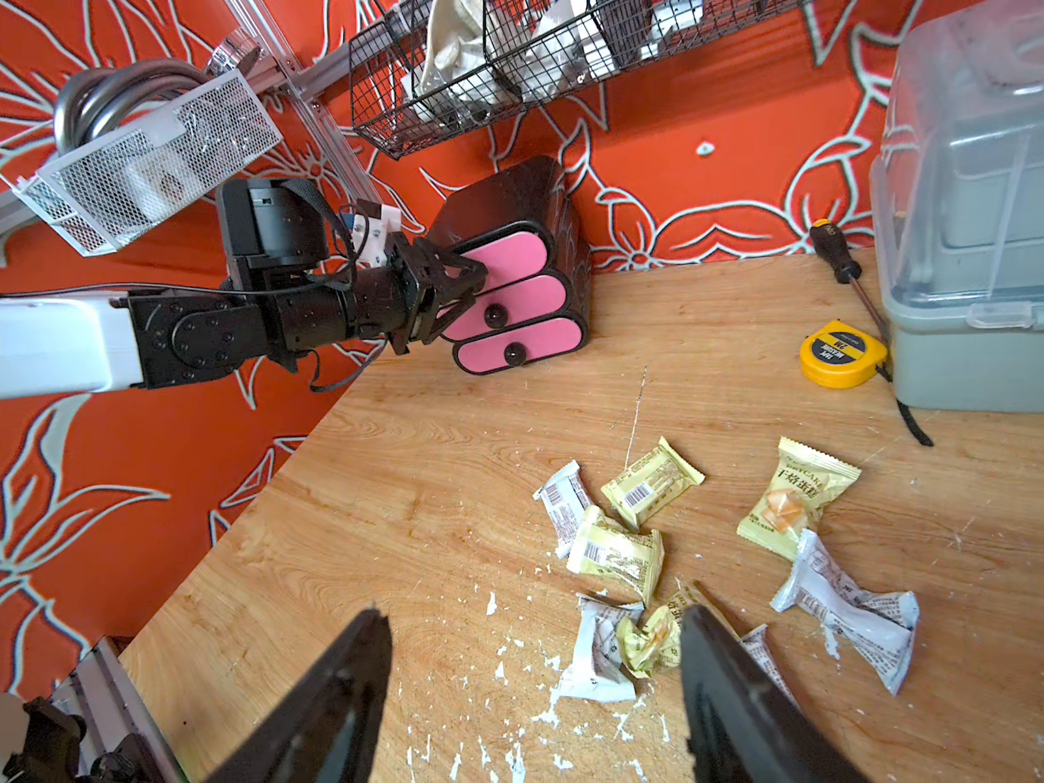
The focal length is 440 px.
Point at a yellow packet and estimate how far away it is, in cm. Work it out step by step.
Position in the image: (812, 477)
Opposite edges: (774, 551), (822, 452)
Size in the image = sqrt((822 - 774)^2 + (551 - 452)^2) = 110 px
Actual size ≈ 8.0 cm
Depth = focal length * actual size / size in the image = 440 * 8.0 / 110 = 32.0 cm
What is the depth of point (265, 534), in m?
0.598
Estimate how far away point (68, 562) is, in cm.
56.4
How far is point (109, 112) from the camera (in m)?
0.453
